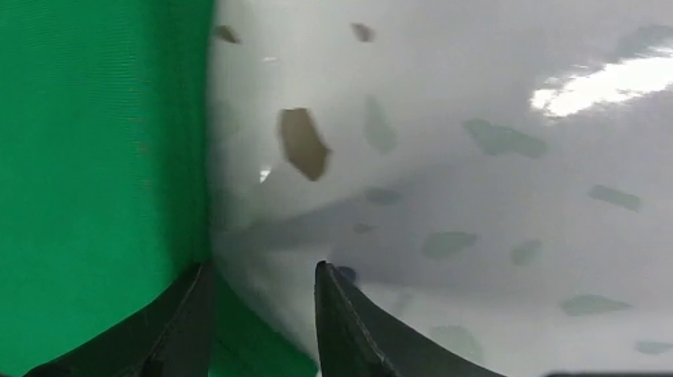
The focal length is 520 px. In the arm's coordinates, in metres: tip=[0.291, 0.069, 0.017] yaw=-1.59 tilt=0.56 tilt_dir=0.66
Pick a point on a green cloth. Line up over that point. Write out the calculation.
Green cloth: pixel (20, 27)
Spot straight below the gripper: (276, 257)
Offset right in the image ≈ -0.075 m
Offset up in the image ≈ 0.065 m
Image right, in the arm's axes = (cos(yaw), sin(yaw)) = (cos(-1.59), sin(-1.59)) = (-0.019, -1.000)
Image up, in the arm's axes = (-sin(yaw), cos(yaw)) = (1.000, -0.019)
Move = offset right · image right + offset up · image up = -0.075 · (-0.019, -1.000) + 0.065 · (1.000, -0.019) = (0.066, 0.074) m
Goal = tip + move = (0.291, 0.069) + (0.066, 0.074) = (0.357, 0.143) m
Distance to move = √(0.066² + 0.074²) = 0.099 m
Lined up before moving (within 0.02 m)? 0.099 ≥ 0.02, so no
